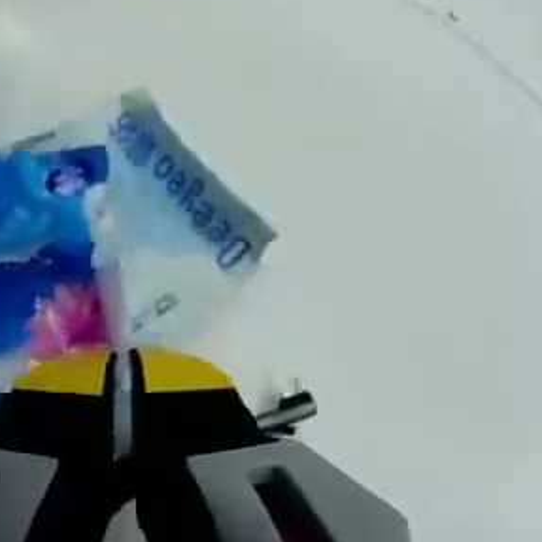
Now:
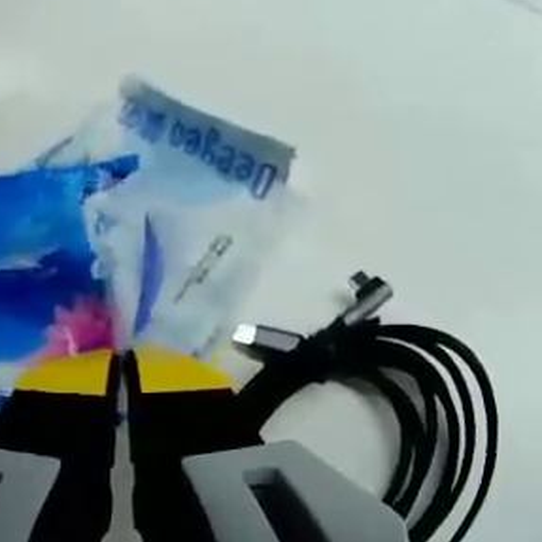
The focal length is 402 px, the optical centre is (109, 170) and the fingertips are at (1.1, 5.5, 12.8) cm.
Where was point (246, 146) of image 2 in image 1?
[227, 212]
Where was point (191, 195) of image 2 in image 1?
[157, 235]
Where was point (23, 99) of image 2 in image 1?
[25, 70]
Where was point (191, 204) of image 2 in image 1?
[153, 246]
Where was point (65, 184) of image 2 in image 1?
[30, 184]
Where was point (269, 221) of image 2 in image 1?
[226, 291]
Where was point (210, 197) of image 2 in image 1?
[175, 244]
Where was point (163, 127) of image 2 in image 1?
[151, 155]
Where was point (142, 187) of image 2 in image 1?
[110, 208]
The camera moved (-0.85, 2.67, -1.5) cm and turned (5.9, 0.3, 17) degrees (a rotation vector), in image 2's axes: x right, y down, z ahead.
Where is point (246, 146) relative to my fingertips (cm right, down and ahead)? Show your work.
Same point in image 1: (227, 212)
Lens distortion: small
With the camera's turn undone = (227, 212) rotated by (-5.9, -0.3, -17) degrees = (239, 217)
Shift in y = 217 - 146 = 71 px
Pixels from centre = 217 - 170 = 47 px
Depth = (focal length * move down - pixels from centre * move ahead) / shift = (402 * 2.67 - 47 * (-1.5)) / 71 = (1073.34 - (-70.5)) / 71 = 1143.84 / 71 = 16.1 cm
Right of the camera ~ 5.7 cm
Down from the camera ~ -1.0 cm
Offset = (right, down, depth) - fingertips = (5.7, -1.0, 16.1) - (1.1, 5.5, 12.8) = (4.6, -6.5, 3.3) cm
Between the fingers? no
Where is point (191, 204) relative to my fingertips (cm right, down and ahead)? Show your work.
Same point in image 1: (153, 246)
Lens distortion: small
With the camera's turn undone = (153, 246) rotated by (-5.9, -0.3, -17) degrees = (179, 273)
Shift in y = 273 - 204 = 69 px
Pixels from centre = 273 - 170 = 103 px
Depth = (focal length * move down - pixels from centre * move ahead) / shift = (402 * 2.67 - 103 * (-1.5)) / 69 = (1073.34 - (-154.5)) / 69 = 1227.84 / 69 = 17.8 cm
Right of the camera = (x - centre x) * depth / focal length = (191 - 109) * 17.8 / 402 = 3.6 cm
Down from the camera = (y - centre y) * depth / focal length = (204 - 170) * 17.8 / 402 = 1.5 cm
Offset = (right, down, depth) - fingertips = (3.6, 1.5, 17.8) - (1.1, 5.5, 12.8) = (2.5, -4.0, 5.0) cm
Between the fingers? no
